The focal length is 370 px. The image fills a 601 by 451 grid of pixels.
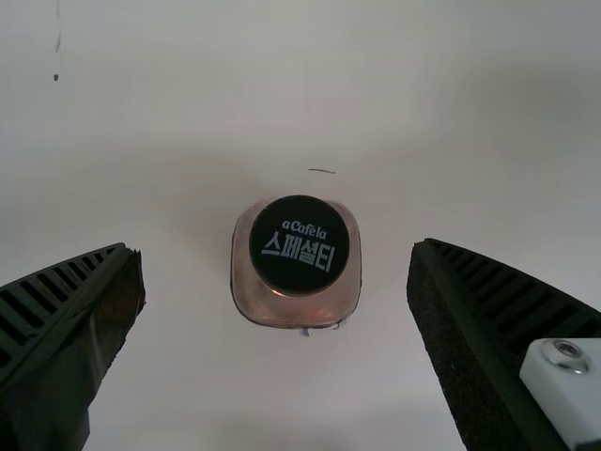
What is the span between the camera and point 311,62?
0.345 meters

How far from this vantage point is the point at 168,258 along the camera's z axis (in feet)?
0.979

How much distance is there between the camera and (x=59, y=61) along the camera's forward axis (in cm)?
33.5

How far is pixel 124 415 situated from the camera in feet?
0.889

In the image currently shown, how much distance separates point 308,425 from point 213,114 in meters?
0.270

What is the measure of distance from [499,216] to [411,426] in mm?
188

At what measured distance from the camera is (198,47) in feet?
1.130

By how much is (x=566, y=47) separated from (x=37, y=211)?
0.516 meters

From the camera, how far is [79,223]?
302 mm

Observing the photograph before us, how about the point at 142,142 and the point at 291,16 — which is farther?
the point at 291,16

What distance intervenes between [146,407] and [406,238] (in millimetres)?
243

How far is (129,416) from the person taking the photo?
0.889 ft

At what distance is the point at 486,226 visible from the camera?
0.316 meters

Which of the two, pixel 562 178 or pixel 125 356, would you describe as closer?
pixel 125 356

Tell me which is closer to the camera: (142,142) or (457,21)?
(142,142)

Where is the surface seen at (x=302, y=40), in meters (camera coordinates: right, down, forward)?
(0.002, -0.172, 0.350)

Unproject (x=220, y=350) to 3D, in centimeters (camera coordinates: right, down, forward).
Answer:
(-6.3, 10.2, 28.4)

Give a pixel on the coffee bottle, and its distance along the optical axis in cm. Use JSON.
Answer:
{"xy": [298, 261], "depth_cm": 13.5}
